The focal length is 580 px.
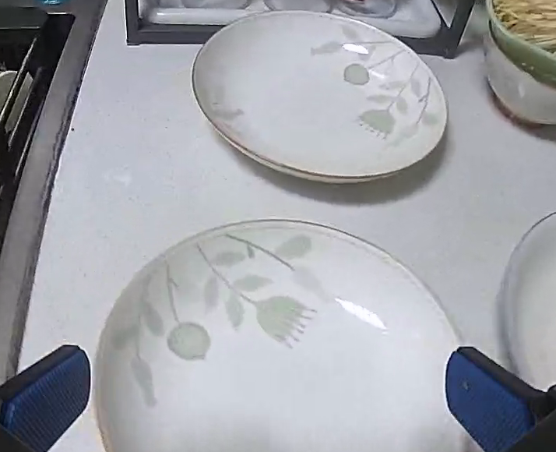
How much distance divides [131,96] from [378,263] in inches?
8.98

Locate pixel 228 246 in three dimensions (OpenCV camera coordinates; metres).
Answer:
(-0.027, 0.011, 0.325)

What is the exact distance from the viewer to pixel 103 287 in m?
0.328

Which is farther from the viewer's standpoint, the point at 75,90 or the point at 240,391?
the point at 75,90

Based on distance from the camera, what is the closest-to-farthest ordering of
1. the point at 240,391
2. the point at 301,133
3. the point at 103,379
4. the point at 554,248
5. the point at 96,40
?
the point at 103,379 < the point at 240,391 < the point at 554,248 < the point at 301,133 < the point at 96,40

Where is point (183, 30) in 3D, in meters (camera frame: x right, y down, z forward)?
(-0.078, -0.161, 0.461)

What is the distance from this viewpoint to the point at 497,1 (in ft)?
1.318

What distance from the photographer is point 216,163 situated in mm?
396

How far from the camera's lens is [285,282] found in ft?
1.087

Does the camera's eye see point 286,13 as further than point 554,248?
Yes

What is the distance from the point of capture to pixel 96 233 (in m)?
0.350

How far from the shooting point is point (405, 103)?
438mm

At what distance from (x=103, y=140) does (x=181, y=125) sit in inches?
2.22

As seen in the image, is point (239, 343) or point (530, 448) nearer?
point (530, 448)

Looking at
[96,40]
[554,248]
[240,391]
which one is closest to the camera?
[240,391]

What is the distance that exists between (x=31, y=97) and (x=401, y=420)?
1.202ft

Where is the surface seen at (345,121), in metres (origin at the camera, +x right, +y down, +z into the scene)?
(0.050, -0.077, 0.431)

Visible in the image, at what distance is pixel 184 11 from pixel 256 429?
1.105 ft

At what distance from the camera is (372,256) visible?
32.4 centimetres

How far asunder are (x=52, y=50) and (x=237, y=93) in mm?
178

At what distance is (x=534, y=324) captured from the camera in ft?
1.101

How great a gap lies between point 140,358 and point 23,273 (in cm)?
9.7

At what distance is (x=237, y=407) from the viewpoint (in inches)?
11.62
